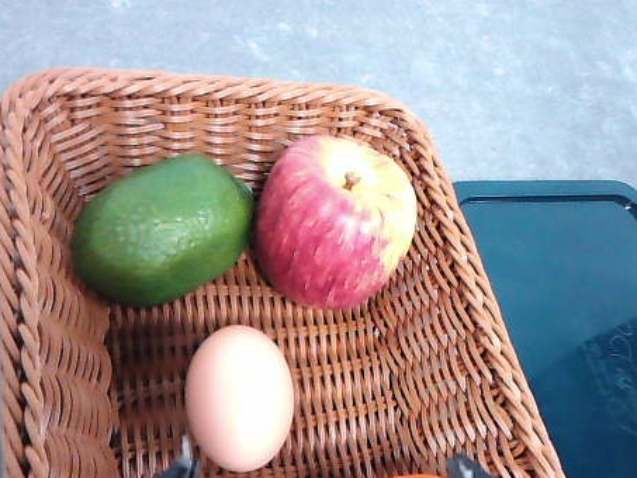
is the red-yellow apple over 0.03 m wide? Yep
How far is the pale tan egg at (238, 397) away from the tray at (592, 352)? 0.22 m
